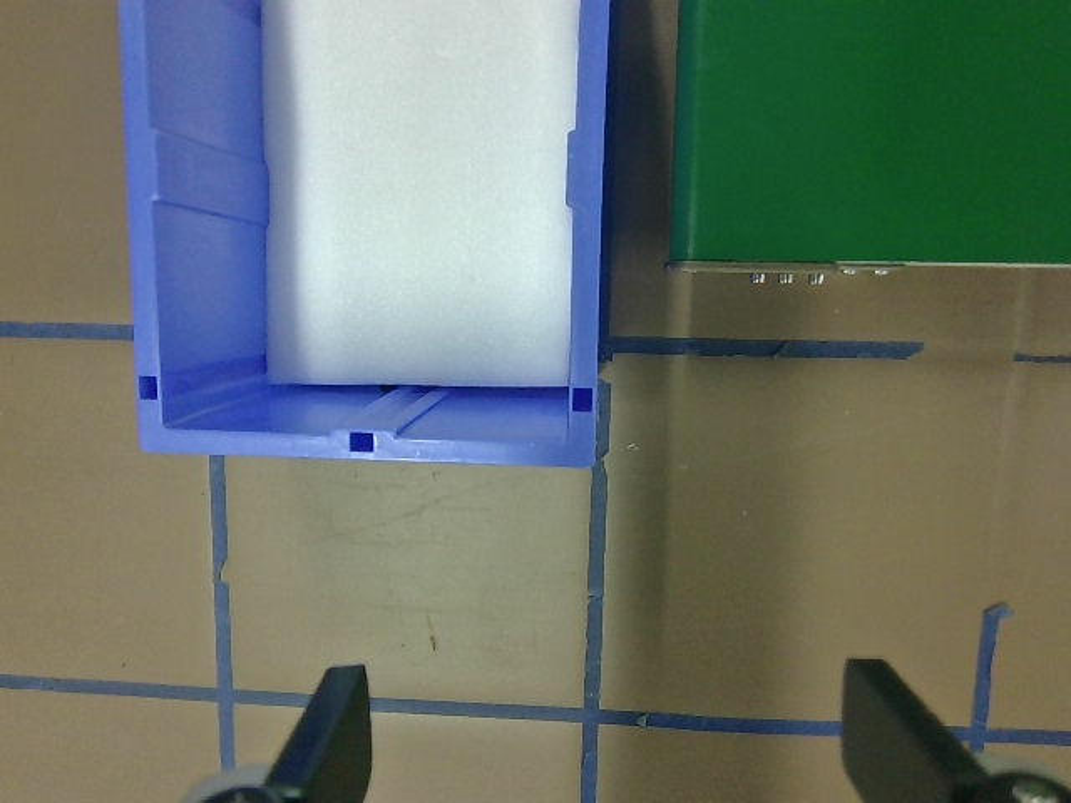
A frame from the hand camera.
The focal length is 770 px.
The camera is 46.4 cm above the table.
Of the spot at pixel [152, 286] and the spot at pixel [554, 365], the spot at pixel [152, 286] is higher.
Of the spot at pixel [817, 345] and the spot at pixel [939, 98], the spot at pixel [817, 345] is lower.
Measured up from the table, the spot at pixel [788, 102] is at 7.0 cm.
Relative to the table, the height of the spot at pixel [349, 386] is 2.7 cm.
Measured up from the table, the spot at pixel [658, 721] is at 0.0 cm.
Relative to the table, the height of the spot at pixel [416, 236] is 3.3 cm.
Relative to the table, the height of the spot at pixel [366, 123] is 3.2 cm.
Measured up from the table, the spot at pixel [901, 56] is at 6.9 cm.
